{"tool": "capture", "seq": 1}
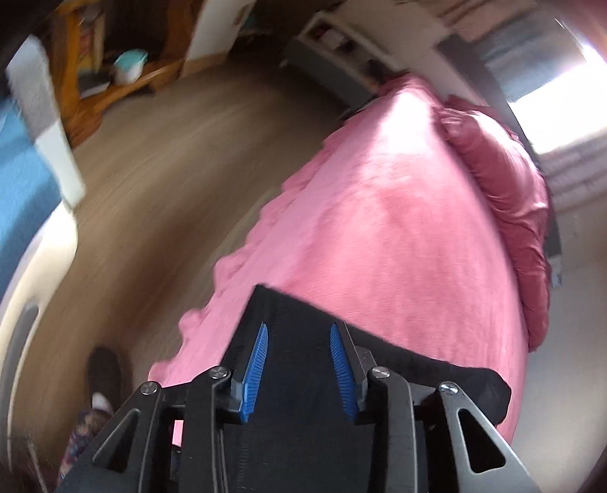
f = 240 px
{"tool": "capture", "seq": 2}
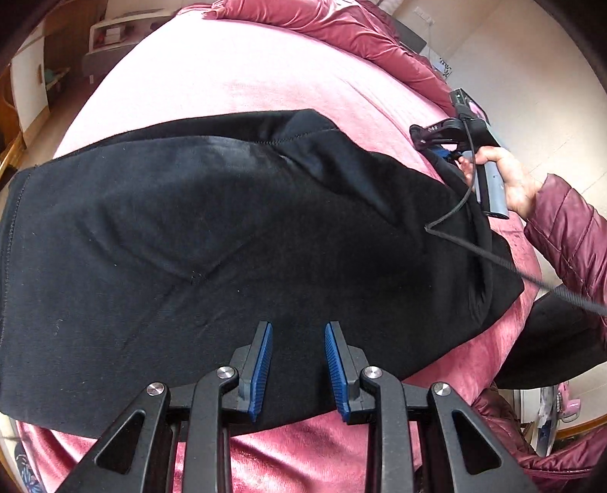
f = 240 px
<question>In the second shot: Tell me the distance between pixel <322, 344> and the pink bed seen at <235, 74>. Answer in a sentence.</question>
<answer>I get 35.5 centimetres.</answer>
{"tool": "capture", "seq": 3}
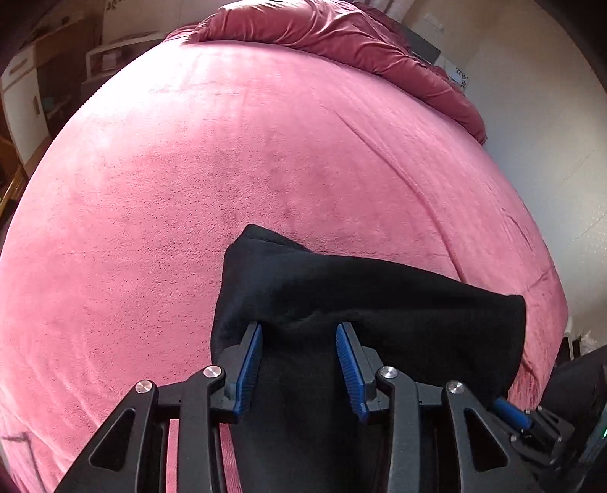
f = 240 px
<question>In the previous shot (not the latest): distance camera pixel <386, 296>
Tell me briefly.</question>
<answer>Maybe 17.4 centimetres.</answer>
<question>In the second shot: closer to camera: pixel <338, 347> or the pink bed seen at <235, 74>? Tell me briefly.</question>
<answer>Pixel <338, 347>, it seems.</answer>
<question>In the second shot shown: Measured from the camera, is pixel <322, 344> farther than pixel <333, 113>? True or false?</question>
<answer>false</answer>
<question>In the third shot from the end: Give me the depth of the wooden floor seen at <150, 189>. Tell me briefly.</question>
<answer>Roughly 56.6 centimetres.</answer>
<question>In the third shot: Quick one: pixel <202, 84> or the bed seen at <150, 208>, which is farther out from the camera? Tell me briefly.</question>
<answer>Pixel <202, 84>, I'd say.</answer>
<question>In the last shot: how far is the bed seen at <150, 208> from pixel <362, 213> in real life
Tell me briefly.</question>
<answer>Somewhere around 20.9 centimetres.</answer>
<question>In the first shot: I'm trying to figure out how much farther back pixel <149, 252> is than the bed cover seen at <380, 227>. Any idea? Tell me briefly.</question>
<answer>25.4 centimetres farther.</answer>
